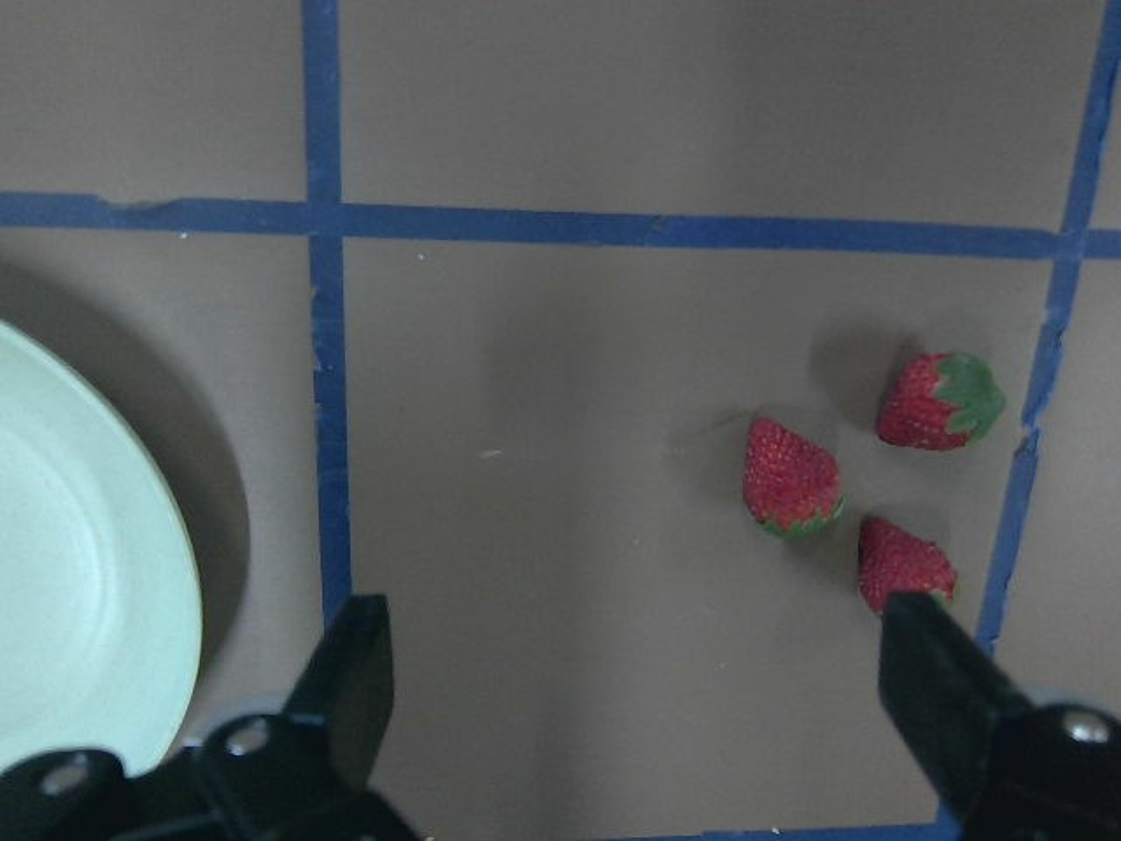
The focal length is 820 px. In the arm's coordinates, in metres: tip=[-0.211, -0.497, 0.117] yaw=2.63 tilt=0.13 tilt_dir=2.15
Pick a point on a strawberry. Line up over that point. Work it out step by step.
Strawberry: pixel (943, 403)
Where the gripper would land: (575, 444)
Error right in the image ≈ 0.109 m
Error up in the image ≈ 0.016 m
Image right, in the arm's axes = (cos(yaw), sin(yaw)) = (cos(2.63), sin(2.63)) = (-0.872, 0.490)
Image up, in the arm's axes = (-sin(yaw), cos(yaw)) = (-0.490, -0.872)
Move = error right × image right + error up × image up = 0.109 × (-0.872, 0.490) + 0.016 × (-0.490, -0.872) = (-0.103, 0.039) m
Target = tip + move = (-0.211, -0.497) + (-0.103, 0.039) = (-0.314, -0.458) m
Length of the move = √((-0.103)² + 0.039²) = 0.110 m
Lined up to begin with (within 0.02 m)? 0.110 ≥ 0.02, so no
